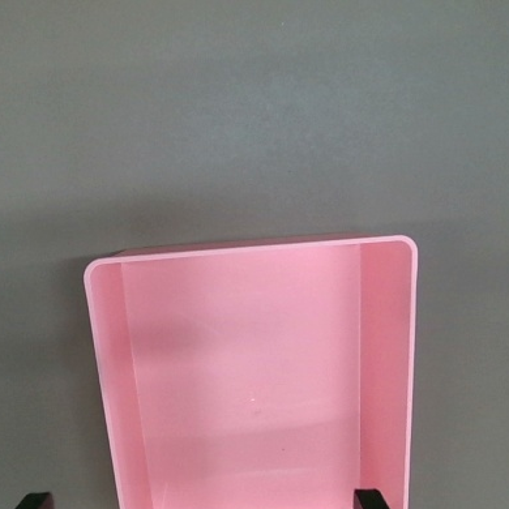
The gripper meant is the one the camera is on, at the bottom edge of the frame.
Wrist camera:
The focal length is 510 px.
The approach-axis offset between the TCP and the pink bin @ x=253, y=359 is thirty-two centimetres.
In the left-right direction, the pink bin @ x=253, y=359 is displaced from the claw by three centimetres to the right.
